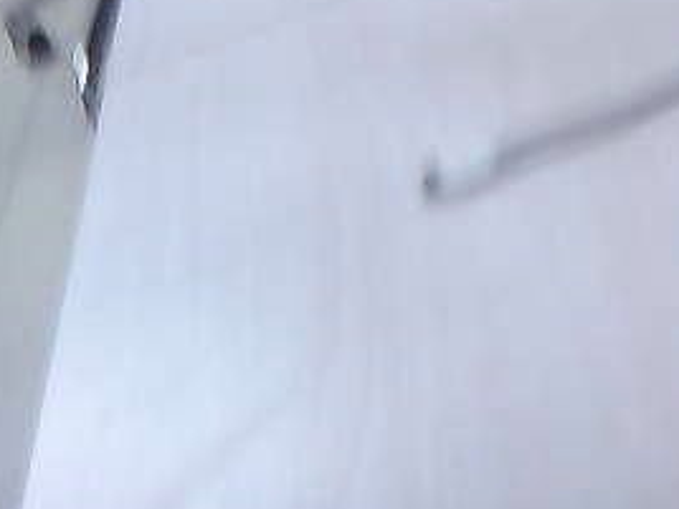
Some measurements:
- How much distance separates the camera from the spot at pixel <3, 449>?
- ~160.3 cm
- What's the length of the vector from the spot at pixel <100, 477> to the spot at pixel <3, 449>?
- ~130.0 cm
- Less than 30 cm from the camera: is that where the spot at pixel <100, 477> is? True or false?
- false
